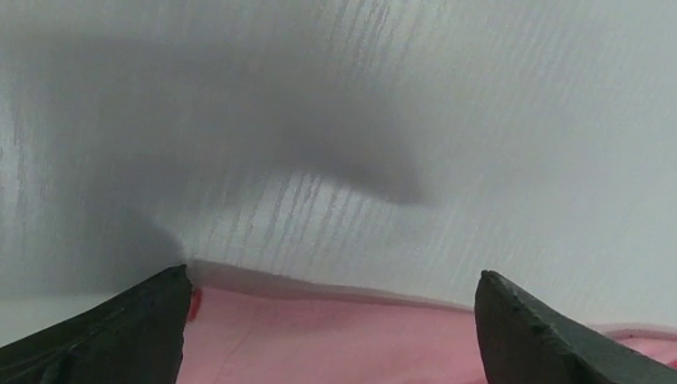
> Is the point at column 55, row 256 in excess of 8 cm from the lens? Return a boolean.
True
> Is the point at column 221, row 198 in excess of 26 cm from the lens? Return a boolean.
False
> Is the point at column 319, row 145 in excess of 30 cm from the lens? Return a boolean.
False
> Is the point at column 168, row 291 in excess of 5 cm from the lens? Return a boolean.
True
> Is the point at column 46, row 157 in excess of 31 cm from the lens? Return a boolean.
False
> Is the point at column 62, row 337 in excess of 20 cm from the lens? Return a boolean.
False
